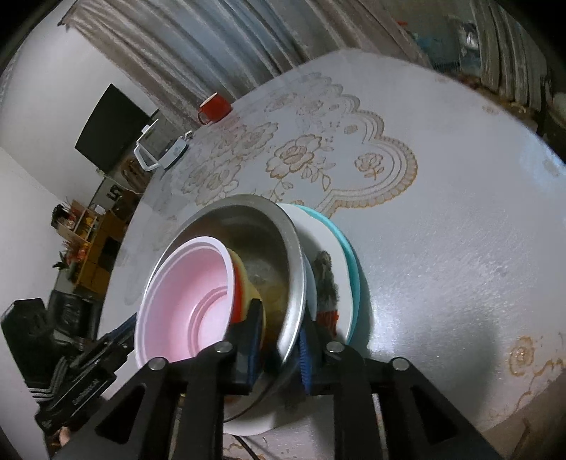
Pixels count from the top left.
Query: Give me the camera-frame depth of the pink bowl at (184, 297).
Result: About 180 millimetres.
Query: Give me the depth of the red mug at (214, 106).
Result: About 598 millimetres.
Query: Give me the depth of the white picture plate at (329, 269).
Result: About 135 millimetres.
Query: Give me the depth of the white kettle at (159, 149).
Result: About 632 millimetres.
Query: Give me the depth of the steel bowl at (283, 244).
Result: About 128 millimetres.
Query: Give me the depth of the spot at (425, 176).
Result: About 163 millimetres.
